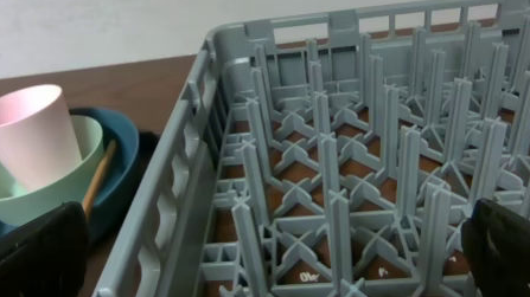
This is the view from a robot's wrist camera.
Can you see if the cup located at <21, 126> is left of the fingertips?

yes

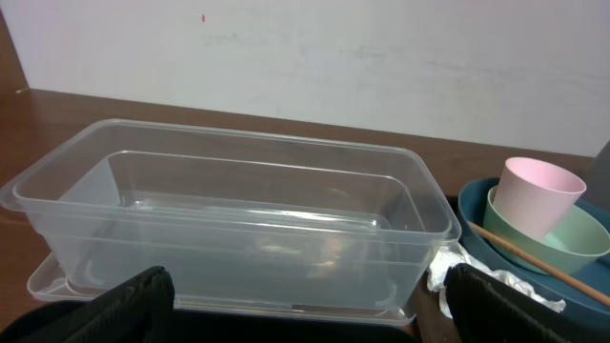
Can you see if the white tissue is left of the fingertips?

no

